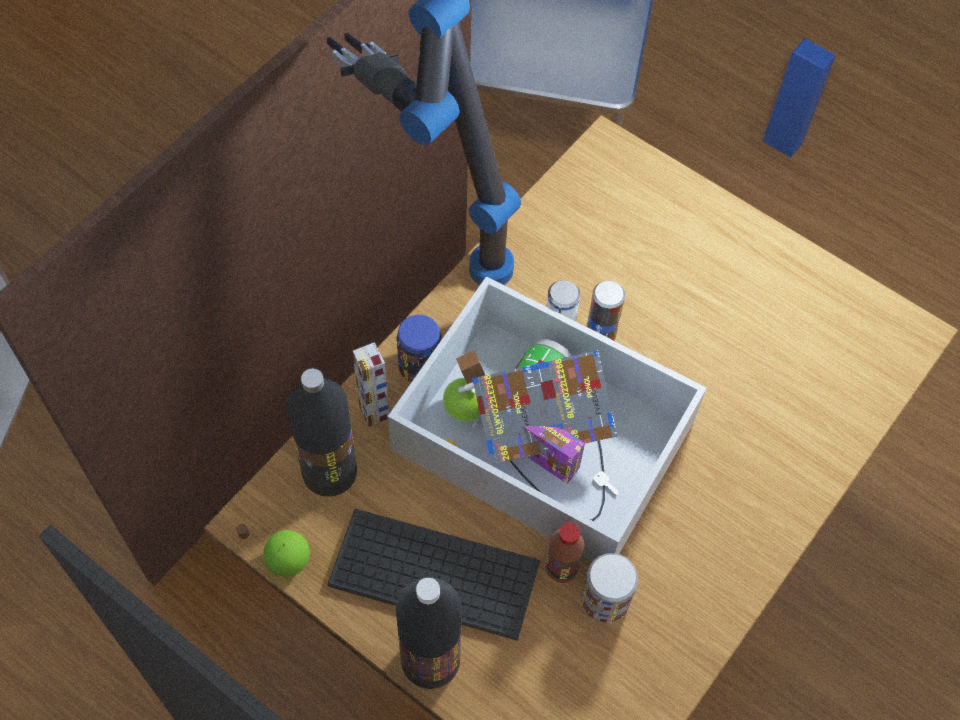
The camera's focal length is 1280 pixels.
Tell me how far into the scene the box @ <371, 384> sits, measured from the camera.
A: 198 cm
B: 96 cm
A: 198 cm
What's the depth to the jar @ <416, 344>?
A: 76 cm
B: 204 cm
C: 125 cm
D: 47 cm
B: 204 cm
nearer the camera? the surface at <280, 623> or the bottle @ <322, 434>
A: the bottle @ <322, 434>
B: the surface at <280, 623>
A: the bottle @ <322, 434>
How far away from the viewer does the can @ <606, 308> sit?
A: 440 cm
B: 302 cm
C: 207 cm
C: 207 cm
From this vantage point, how far off is the surface at <626, 483>?
A: 205 cm
B: 387 cm
A: 205 cm
Report the depth value at the surface at <359, 545>.
A: 198 cm
B: 281 cm
A: 198 cm
Tell me the distance from the viewpoint to the surface at <517, 431>.
A: 339 cm
B: 199 cm
B: 199 cm
